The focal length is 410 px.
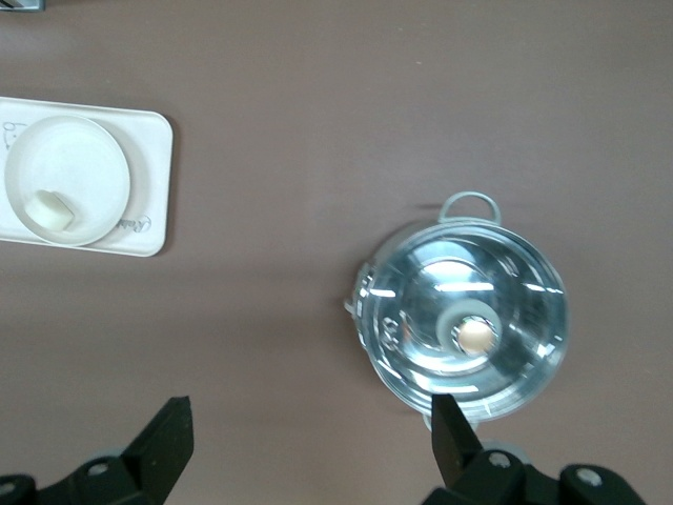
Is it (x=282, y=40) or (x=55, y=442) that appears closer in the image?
(x=282, y=40)

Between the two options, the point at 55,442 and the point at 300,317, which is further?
the point at 55,442

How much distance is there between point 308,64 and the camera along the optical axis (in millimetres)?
595

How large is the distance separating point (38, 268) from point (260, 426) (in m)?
0.439

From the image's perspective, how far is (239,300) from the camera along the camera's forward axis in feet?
2.080

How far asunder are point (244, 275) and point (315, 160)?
0.677ft

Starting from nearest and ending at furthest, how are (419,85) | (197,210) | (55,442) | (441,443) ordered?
(441,443), (419,85), (197,210), (55,442)

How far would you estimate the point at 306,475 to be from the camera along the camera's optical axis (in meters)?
0.652

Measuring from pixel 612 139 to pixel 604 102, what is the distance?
0.053m

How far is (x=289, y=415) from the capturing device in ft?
2.117

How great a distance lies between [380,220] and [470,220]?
160 mm

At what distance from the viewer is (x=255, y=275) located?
2.063ft

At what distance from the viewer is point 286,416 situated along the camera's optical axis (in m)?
0.646

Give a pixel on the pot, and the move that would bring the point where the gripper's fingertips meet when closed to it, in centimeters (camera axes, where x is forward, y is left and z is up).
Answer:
(463, 315), offset (28.0, -14.6, -0.7)

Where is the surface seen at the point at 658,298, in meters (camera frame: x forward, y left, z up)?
(0.592, -0.469, -0.065)

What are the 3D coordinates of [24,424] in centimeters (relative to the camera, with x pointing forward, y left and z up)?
(67.5, 52.6, -28.5)

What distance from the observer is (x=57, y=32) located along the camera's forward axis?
615mm

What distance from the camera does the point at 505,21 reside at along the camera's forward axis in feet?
1.876

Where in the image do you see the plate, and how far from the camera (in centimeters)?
[88,159], 62.6 centimeters
